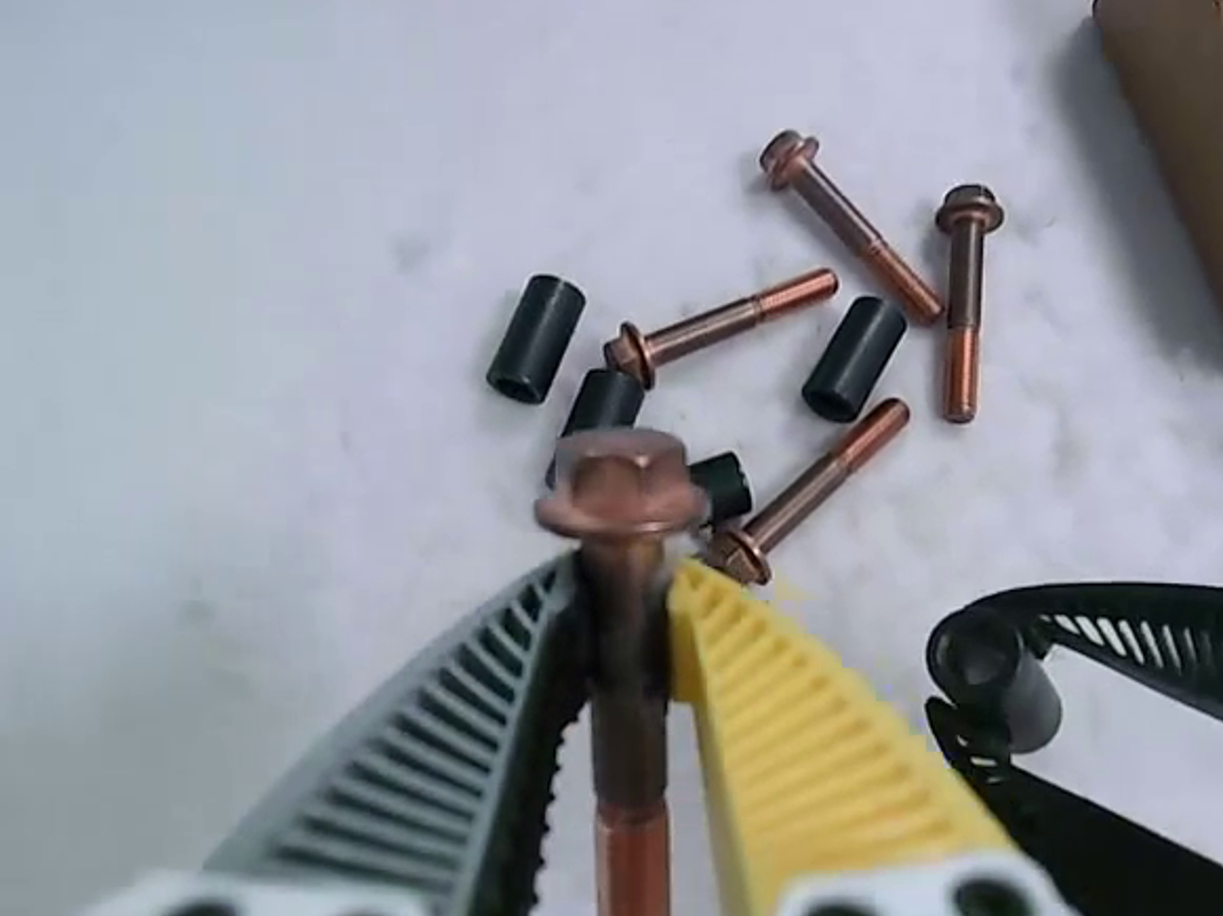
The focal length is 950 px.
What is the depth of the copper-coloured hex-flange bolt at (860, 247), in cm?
27.6
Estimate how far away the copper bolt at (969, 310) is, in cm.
27.8
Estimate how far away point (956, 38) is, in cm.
30.7
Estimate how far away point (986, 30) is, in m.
0.31
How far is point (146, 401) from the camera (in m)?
0.26
